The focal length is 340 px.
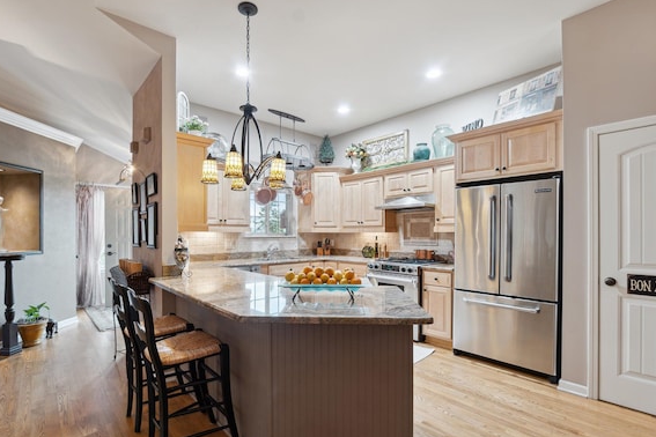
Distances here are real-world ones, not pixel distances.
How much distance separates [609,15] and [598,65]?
14.5 inches

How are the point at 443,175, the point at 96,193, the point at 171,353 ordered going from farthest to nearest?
the point at 96,193, the point at 443,175, the point at 171,353

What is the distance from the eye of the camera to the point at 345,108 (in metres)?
4.84

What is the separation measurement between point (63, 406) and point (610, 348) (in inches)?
167

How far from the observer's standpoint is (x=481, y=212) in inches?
138

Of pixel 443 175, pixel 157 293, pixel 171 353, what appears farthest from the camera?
pixel 443 175

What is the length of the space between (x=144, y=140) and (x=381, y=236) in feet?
11.3

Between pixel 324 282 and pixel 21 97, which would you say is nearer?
pixel 324 282

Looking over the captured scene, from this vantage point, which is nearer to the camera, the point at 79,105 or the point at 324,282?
the point at 324,282

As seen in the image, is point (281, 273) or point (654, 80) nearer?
point (654, 80)

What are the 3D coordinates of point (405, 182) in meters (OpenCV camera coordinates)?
(1.04, -0.49, 4.62)

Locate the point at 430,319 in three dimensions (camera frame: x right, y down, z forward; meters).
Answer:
(0.46, 0.45, 1.55)

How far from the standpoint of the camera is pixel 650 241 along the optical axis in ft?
8.30

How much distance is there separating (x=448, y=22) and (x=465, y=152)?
1327 millimetres

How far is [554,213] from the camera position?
2995 mm

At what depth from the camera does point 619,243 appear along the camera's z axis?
266cm

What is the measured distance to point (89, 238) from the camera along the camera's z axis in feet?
20.5

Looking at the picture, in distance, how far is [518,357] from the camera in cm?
322

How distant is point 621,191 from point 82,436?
165 inches

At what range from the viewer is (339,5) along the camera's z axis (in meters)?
2.61

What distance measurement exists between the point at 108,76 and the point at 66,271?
321 centimetres

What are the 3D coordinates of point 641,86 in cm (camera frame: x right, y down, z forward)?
(230, -97, 256)

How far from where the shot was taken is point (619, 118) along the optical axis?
2.65m
